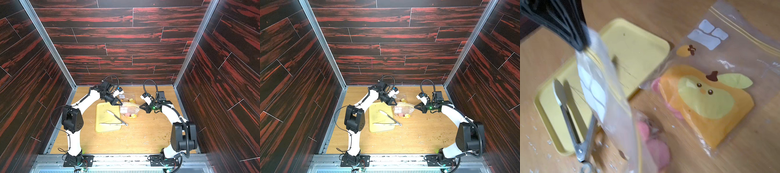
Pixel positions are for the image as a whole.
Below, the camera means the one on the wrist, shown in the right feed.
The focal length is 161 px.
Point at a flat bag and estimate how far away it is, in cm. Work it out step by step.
Location: (725, 81)
Edges: (686, 36), (761, 106)
Size in the image = sqrt((761 - 686)^2 + (106 - 36)^2) = 103 px
Real size ≈ 16.8 cm
Distance = focal length * real size / size in the image = 161 * 16.8 / 103 = 26.3 cm
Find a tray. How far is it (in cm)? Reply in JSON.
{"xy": [635, 47], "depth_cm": 38.6}
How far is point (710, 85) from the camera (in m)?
0.25
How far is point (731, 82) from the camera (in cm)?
25.0
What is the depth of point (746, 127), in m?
0.23
